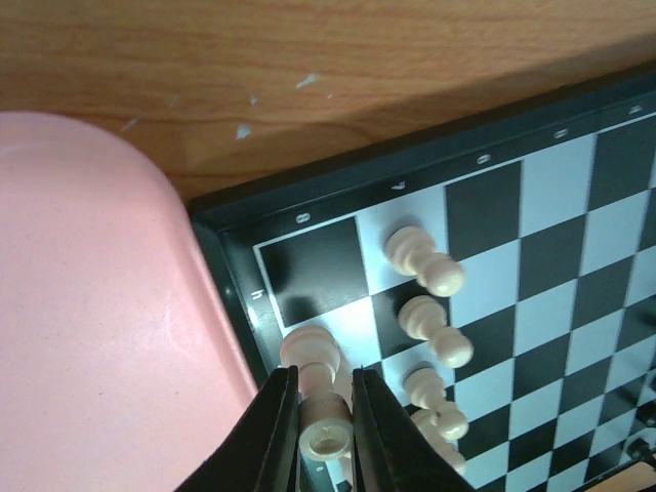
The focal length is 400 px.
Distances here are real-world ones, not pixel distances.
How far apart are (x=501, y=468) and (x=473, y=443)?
4.2 cm

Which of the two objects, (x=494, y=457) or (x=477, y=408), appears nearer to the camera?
(x=477, y=408)

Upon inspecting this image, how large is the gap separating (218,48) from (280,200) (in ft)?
0.145

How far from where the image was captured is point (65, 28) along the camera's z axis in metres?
0.096

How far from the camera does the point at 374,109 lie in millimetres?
129

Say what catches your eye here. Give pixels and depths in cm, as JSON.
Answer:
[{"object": "pink tray", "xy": [93, 309], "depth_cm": 12.5}]

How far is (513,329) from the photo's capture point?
6.85 inches

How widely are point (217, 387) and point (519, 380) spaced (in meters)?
0.141

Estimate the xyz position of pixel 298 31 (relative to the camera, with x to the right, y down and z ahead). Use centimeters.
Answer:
(-0.7, -6.1, 11.3)

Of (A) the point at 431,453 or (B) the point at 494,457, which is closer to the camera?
(A) the point at 431,453

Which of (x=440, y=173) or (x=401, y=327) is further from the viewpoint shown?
(x=401, y=327)

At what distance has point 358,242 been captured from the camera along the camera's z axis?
129 millimetres

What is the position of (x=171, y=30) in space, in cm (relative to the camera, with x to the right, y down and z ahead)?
(-4.0, -5.7, 10.3)

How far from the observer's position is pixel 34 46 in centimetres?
9.6

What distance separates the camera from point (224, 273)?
119 millimetres

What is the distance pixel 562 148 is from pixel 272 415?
0.134 m

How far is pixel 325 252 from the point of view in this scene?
127 millimetres

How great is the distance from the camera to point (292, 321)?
0.440ft
